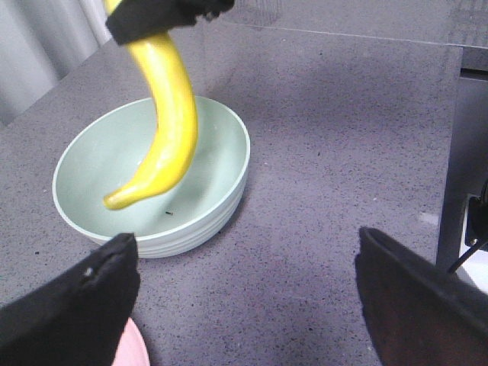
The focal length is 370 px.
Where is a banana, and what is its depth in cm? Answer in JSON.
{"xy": [166, 162], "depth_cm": 28.3}
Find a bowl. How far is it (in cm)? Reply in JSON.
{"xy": [170, 223], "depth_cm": 42.5}
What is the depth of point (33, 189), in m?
0.48
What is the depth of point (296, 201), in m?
0.43
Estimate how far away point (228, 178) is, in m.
0.42
